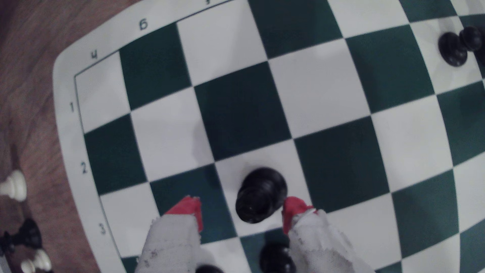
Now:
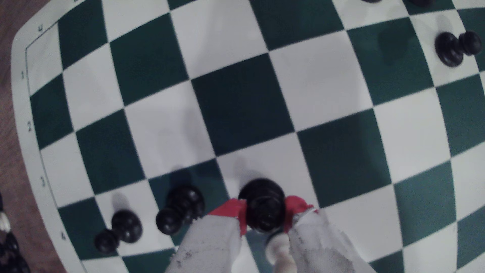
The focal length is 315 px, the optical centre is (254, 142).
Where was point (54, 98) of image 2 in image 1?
[119, 141]
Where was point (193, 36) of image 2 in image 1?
[295, 91]
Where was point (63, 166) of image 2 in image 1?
[131, 216]
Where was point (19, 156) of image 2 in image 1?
[69, 197]
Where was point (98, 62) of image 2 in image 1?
[179, 107]
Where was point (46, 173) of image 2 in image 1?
[108, 220]
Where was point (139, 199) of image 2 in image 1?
[228, 255]
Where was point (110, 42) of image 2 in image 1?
[194, 87]
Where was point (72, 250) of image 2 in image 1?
out of view
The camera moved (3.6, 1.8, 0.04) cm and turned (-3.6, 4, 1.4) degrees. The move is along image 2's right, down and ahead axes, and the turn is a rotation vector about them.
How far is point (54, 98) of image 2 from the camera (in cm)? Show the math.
In image 1: (119, 141)
Lens distortion: too large to triangulate
Depth by eye ~ 14.5 cm
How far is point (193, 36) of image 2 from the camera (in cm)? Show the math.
In image 1: (295, 91)
Lens distortion: too large to triangulate
Depth by eye ~ 13.5 cm
